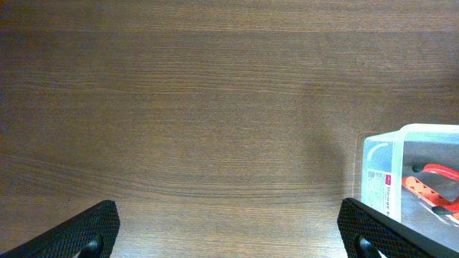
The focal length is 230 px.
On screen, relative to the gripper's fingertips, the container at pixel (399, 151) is higher.
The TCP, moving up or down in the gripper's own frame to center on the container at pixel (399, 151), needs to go 0.063 m down.
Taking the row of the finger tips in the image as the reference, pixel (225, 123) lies above it.
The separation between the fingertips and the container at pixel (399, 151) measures 0.249 m.
